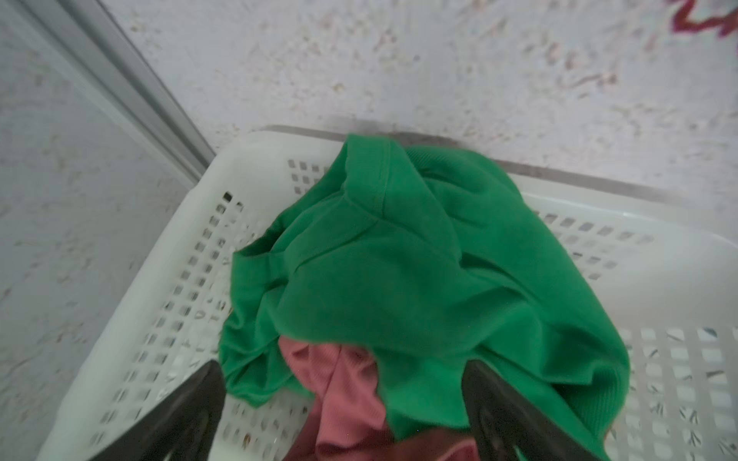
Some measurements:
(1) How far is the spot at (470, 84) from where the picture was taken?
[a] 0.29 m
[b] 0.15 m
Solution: b
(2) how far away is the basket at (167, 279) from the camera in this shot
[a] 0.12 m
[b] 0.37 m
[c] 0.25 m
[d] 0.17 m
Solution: d
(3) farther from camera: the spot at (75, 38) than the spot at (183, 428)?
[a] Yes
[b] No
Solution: a
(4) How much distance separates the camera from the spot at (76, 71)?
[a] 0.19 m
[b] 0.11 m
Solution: a
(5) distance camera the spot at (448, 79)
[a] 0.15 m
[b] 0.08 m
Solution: a
